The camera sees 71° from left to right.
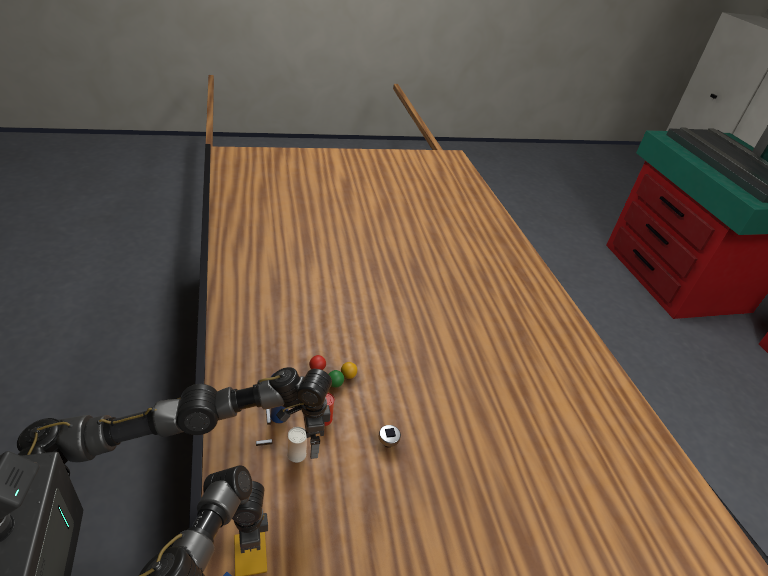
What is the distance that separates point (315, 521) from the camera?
150.9cm

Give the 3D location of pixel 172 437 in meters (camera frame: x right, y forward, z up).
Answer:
(-1.020, 2.615, -0.721)

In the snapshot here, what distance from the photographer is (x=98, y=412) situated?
2671 mm

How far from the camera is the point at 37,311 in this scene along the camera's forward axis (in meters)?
3.14

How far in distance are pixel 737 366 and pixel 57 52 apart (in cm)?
567.4

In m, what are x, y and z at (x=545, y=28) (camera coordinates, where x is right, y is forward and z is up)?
(1.582, 5.313, 2.541)

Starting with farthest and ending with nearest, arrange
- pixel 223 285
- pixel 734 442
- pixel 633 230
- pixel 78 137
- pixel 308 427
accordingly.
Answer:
pixel 78 137 > pixel 633 230 > pixel 734 442 > pixel 223 285 > pixel 308 427

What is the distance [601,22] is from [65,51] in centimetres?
494.5

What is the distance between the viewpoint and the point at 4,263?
3420mm

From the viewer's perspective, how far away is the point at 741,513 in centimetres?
268.2

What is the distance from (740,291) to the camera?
12.486 feet

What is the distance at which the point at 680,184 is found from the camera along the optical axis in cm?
368.2

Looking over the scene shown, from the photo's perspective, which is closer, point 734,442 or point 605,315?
point 734,442

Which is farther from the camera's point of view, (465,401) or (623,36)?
(623,36)

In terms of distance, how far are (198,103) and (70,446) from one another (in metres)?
4.37

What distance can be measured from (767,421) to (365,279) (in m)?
2.60

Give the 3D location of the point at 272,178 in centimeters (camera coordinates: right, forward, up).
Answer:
(-60.8, 296.0, 59.7)

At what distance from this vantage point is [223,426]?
1.71 metres

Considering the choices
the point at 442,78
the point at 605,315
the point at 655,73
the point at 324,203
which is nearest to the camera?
the point at 324,203

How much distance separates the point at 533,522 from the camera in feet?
5.21

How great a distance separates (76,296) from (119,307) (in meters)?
0.28

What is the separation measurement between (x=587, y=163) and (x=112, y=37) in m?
4.65

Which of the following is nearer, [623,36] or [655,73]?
[623,36]
